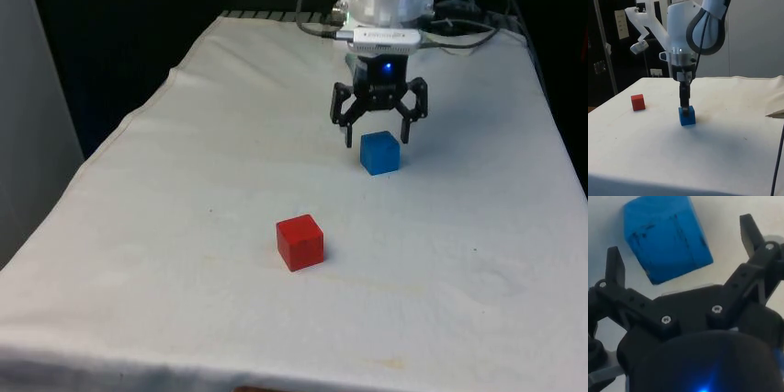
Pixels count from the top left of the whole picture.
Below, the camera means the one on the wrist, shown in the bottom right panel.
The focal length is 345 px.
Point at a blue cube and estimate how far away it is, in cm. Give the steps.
Position in the image: (666, 231)
Edge pixels: (629, 247), (697, 219)
Size in the image = √((697 - 629)² + (247 - 219)²) = 74 px
True size ≈ 4.9 cm
Depth = focal length · true size / size in the image = 345 · 4.9 / 74 = 22.8 cm
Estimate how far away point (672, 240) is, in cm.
23.7
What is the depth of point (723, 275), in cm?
32.4
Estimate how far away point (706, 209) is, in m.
0.282
